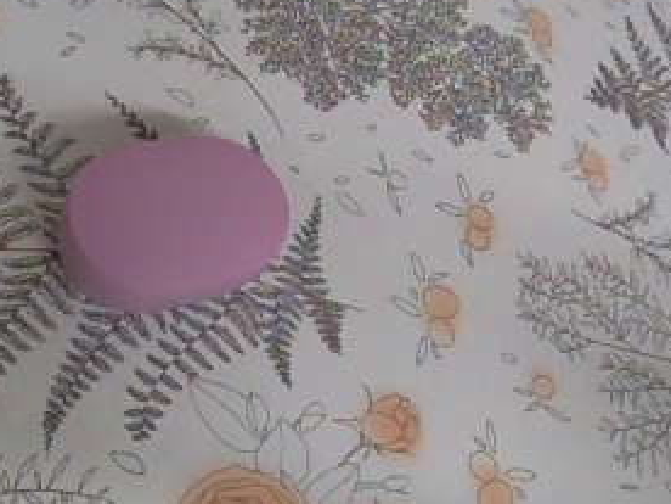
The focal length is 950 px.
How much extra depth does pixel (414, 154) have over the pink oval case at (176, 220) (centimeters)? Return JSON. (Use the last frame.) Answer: {"estimate_cm": 7.7}
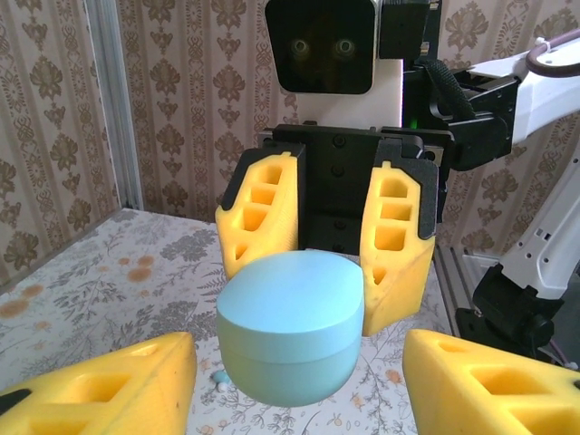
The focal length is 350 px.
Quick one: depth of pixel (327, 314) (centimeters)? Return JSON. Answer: {"estimate_cm": 8.2}
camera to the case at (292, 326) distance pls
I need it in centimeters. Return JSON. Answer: {"estimate_cm": 7.8}
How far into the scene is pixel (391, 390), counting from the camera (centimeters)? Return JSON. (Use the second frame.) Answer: {"estimate_cm": 45.4}
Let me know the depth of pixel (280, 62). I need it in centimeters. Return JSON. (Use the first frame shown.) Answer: {"estimate_cm": 30.4}
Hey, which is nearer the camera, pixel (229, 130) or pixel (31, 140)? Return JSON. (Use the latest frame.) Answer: {"estimate": "pixel (31, 140)"}
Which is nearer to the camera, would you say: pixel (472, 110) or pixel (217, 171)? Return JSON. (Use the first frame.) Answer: {"estimate": "pixel (217, 171)"}
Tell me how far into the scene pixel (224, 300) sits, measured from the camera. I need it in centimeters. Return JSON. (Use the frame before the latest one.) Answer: {"estimate_cm": 26.3}
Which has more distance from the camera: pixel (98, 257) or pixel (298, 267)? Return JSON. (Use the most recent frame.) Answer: {"estimate": "pixel (98, 257)"}
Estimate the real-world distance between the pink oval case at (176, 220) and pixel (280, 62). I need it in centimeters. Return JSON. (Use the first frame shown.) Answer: {"estimate_cm": 8.8}
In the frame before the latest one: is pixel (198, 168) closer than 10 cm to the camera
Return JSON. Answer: {"estimate": false}
